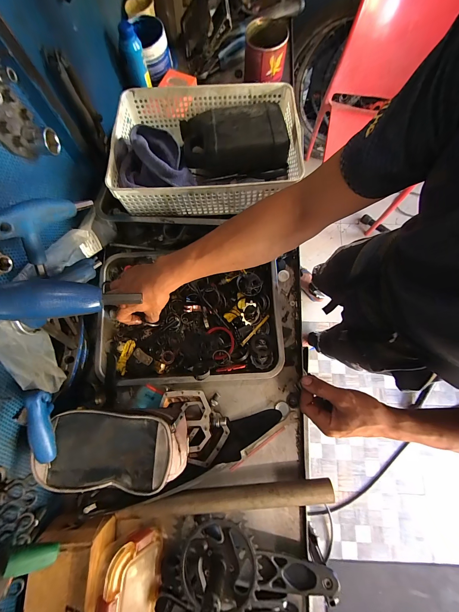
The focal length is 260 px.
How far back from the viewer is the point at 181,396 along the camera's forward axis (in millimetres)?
470

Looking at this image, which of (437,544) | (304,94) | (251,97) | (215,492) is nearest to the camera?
(215,492)

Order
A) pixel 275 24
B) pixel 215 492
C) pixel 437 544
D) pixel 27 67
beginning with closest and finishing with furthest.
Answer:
pixel 27 67, pixel 215 492, pixel 275 24, pixel 437 544

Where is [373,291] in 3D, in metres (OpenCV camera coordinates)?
(0.276, -0.028, 0.491)

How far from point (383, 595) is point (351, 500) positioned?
357mm

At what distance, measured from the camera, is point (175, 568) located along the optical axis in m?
0.399

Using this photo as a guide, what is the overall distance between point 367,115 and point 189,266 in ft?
4.550

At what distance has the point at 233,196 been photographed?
0.444 meters

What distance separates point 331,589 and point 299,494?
136 mm

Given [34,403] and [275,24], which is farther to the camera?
[275,24]

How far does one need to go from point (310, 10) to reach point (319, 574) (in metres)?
1.853

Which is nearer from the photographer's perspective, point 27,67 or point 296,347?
point 27,67

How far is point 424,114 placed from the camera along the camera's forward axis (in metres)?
0.214

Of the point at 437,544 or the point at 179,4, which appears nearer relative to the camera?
the point at 179,4

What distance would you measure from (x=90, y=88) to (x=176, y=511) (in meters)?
0.774

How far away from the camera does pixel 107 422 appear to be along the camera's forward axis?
0.360 meters

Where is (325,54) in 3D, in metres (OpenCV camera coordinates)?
(0.479, -1.249, 1.273)

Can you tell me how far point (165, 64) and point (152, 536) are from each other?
1.005 m

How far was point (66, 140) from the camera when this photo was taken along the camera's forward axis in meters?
0.430

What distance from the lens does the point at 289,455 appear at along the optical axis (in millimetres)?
476

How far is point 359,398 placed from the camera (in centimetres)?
35.7

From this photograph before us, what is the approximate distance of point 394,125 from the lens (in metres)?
0.231

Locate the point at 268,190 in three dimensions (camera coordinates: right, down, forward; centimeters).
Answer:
(6.6, -19.3, 43.1)
